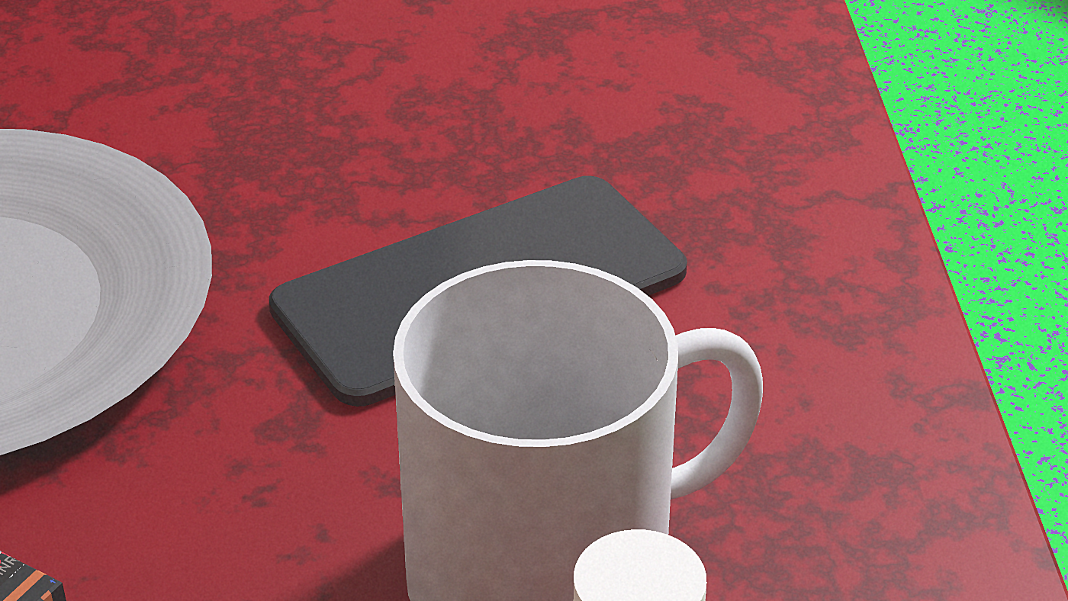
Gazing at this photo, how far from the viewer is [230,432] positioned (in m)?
0.750

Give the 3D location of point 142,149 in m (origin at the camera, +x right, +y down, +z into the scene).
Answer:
(-0.165, -0.064, 0.884)

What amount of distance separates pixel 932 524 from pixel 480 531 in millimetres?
175

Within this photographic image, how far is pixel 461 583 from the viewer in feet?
2.122

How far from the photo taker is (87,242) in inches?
32.53

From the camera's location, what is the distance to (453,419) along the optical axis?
69.2cm

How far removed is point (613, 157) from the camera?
0.879 metres

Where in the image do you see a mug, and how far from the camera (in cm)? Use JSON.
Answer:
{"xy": [542, 385], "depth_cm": 69.7}

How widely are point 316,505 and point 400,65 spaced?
0.275 meters

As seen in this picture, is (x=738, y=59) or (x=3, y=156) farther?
(x=738, y=59)

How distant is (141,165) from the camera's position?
0.848 m

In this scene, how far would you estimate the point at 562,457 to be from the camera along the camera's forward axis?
60.4 cm

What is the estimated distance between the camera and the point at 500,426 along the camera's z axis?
706 mm

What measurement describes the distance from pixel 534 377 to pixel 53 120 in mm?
310

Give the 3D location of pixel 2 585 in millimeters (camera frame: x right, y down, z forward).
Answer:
(-145, 78, 571)

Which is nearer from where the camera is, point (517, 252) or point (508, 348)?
point (508, 348)

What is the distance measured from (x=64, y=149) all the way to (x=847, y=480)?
35.0 centimetres

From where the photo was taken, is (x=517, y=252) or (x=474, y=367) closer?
(x=474, y=367)
